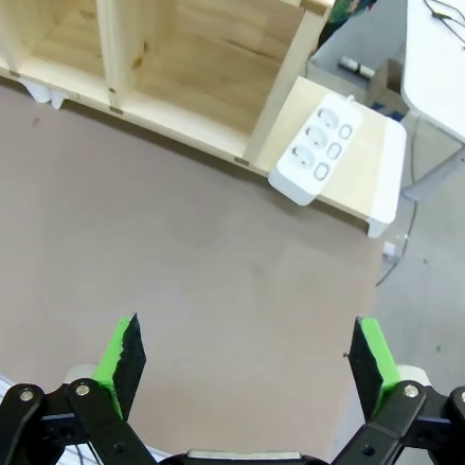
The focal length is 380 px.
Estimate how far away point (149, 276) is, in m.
0.505
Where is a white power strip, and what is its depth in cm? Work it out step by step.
Position in the image: (317, 149)
Edge pixels: (297, 133), (339, 161)
Apparent span = √((339 - 297)² + (161 - 133)²) = 50 px
True span ≈ 7.0 cm
Depth = focal length · true span / apparent span = 380 · 7.0 / 50 = 53.2 cm
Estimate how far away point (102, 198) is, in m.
0.528
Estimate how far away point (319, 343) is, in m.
0.515
